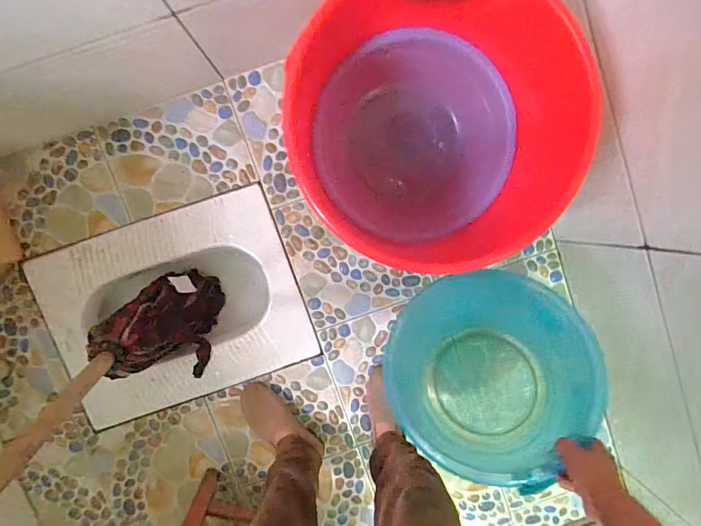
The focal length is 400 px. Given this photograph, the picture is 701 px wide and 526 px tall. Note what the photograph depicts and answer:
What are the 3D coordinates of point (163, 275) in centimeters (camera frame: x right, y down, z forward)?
(-43.1, 2.9, 92.9)

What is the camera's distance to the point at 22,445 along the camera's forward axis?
0.397 metres

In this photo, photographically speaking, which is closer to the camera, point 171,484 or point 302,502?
point 302,502

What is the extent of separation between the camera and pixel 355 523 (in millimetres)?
966

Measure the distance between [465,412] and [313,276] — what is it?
0.466 meters

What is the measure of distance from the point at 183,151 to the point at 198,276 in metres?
0.294

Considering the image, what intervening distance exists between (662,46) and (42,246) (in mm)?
1171

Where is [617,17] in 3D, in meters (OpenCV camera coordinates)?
(0.347, -0.319, 0.522)

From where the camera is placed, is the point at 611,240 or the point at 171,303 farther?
the point at 171,303

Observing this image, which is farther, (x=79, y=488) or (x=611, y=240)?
(x=79, y=488)

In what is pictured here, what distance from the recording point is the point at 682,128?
506mm

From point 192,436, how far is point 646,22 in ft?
3.666

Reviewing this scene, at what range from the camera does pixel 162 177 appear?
89.3 centimetres

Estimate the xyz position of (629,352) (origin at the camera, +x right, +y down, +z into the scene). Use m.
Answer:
(0.538, 0.171, 0.774)

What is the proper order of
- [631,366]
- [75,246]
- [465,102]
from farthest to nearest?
[75,246] > [631,366] > [465,102]

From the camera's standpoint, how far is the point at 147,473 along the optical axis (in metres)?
0.959

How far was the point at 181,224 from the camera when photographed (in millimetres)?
908

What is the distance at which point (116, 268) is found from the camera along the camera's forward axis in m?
0.924

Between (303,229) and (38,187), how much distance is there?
0.588 m

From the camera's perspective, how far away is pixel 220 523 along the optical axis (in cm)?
95.8

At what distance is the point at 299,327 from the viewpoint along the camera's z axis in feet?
3.032

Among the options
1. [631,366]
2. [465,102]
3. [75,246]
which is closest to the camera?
[465,102]

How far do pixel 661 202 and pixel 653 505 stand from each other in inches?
26.90
